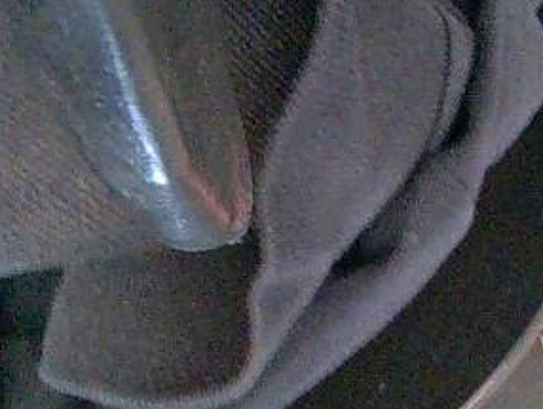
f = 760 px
> Distance of the surface at (337,48) from the lens? [meters]
0.113
> From the camera's point of view, is the surface at (268,8) or the surface at (485,320) farther away?
surface at (485,320)
> I'd like the distance from the camera to the surface at (18,141). [meters]
0.110
> So how far away from us is the surface at (458,406) in this picture? [meters]
0.352
